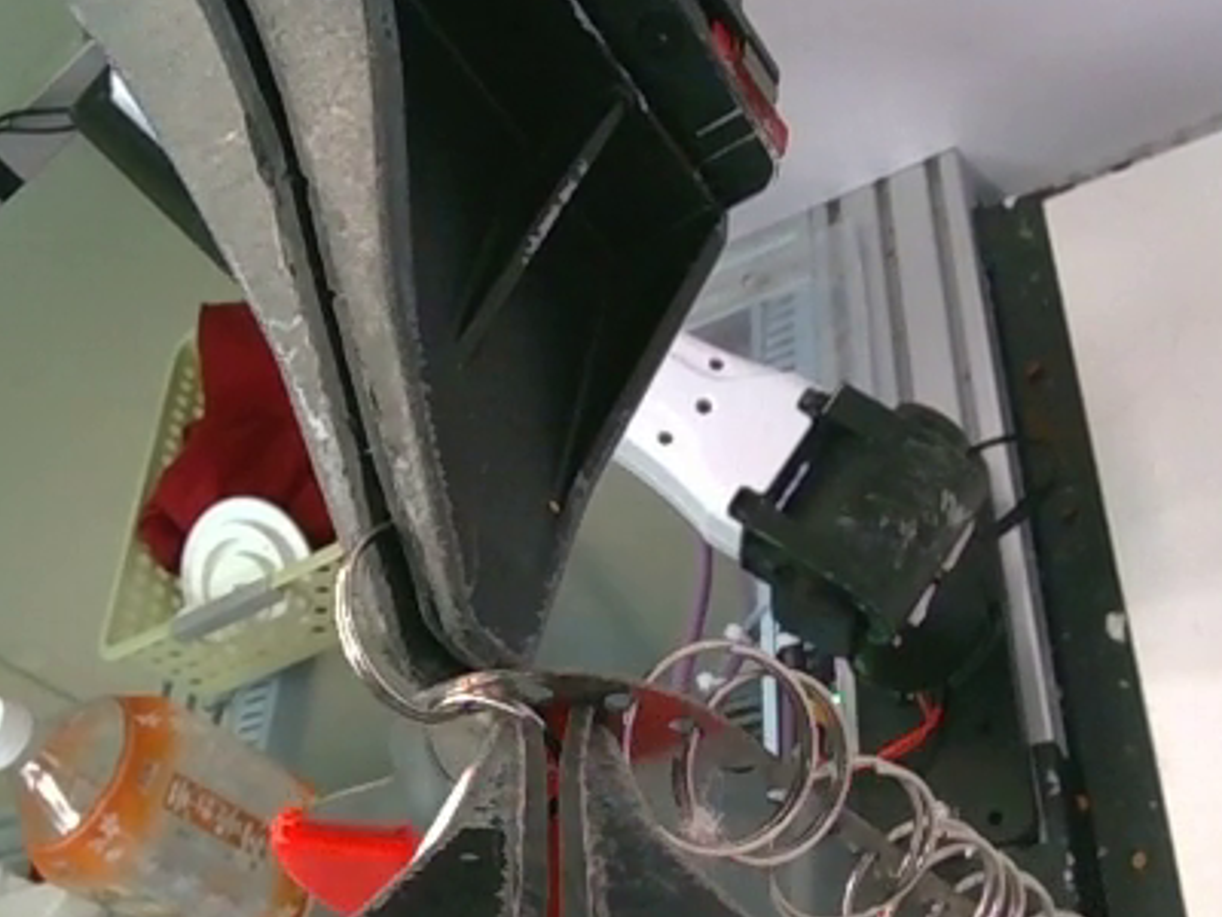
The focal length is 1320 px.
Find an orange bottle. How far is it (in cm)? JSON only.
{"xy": [151, 793], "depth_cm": 62.7}
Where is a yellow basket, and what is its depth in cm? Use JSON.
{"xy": [230, 640], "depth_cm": 79.1}
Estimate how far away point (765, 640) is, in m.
0.625
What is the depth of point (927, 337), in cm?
67.8
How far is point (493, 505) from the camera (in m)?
0.148
